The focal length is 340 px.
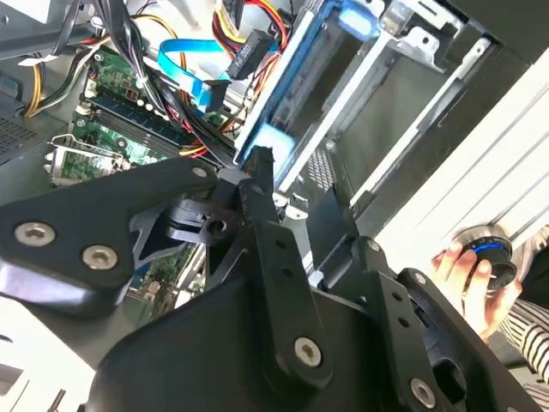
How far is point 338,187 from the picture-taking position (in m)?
0.15

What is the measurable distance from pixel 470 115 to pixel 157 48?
0.901ft

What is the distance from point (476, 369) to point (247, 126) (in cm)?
16.6

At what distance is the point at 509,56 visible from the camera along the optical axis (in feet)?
0.52

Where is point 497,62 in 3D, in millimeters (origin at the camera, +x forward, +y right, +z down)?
(161, 108, -68)

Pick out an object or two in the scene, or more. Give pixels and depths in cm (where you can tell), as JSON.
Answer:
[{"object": "grey drive cage", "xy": [403, 90], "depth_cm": 26.2}, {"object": "blue-framed disk", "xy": [294, 69], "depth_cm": 19.0}, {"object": "motherboard", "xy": [129, 95], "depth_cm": 32.6}, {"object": "black knob", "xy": [486, 254], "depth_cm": 39.6}, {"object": "light-blue data cable", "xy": [176, 65]}]

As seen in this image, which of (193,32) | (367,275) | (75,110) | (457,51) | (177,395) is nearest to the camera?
(177,395)

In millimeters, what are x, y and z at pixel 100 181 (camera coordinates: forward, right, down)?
(84, -42, -6)

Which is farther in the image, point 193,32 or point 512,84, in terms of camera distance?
point 193,32

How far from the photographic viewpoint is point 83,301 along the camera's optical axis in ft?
0.20

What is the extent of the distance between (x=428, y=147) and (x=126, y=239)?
16.5 cm

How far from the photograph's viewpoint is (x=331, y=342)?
0.08 meters

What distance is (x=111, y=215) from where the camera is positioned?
7.6 centimetres

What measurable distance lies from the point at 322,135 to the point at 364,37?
0.06 m

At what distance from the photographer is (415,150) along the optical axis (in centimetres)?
18.6

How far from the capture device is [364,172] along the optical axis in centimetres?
26.9

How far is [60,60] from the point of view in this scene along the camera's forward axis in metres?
0.32

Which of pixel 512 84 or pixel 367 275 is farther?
pixel 512 84
